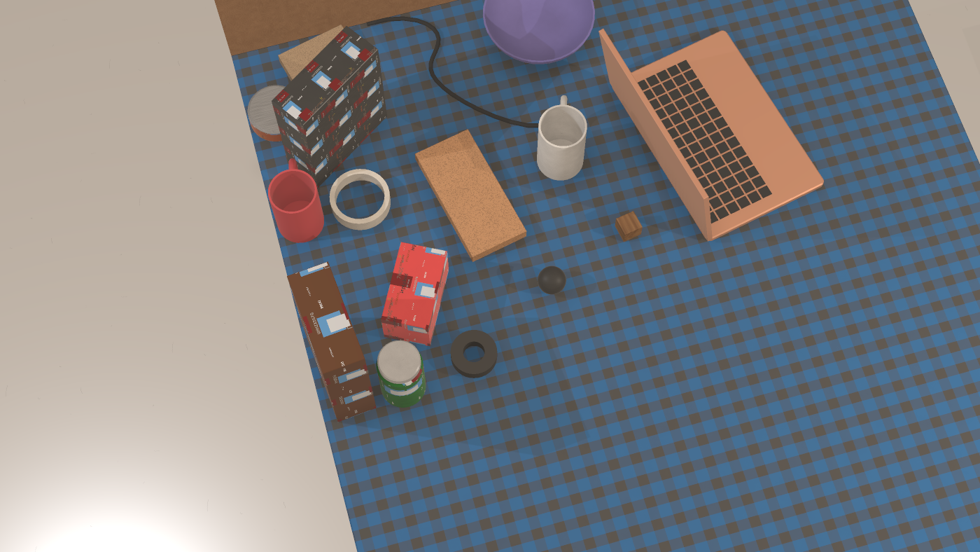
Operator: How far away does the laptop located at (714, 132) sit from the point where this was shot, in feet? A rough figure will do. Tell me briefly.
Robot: The laptop located at (714, 132) sits 8 feet from the camera.
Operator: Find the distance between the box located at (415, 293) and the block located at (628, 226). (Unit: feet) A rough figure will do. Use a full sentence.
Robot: The distance separating the box located at (415, 293) and the block located at (628, 226) is roughly 1 foot.
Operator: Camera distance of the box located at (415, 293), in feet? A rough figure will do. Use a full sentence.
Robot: Relative to the camera, the box located at (415, 293) sits at a depth of 8 feet.
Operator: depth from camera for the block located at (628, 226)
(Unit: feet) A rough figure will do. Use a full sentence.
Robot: In camera coordinates, the block located at (628, 226) has a depth of 8 feet.
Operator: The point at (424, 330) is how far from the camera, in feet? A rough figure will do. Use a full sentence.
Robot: The estimated depth of the point at (424, 330) from the camera is 8 feet.
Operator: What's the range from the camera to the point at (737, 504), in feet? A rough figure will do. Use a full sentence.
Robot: From the viewpoint of this photo, the point at (737, 504) is 8 feet away.
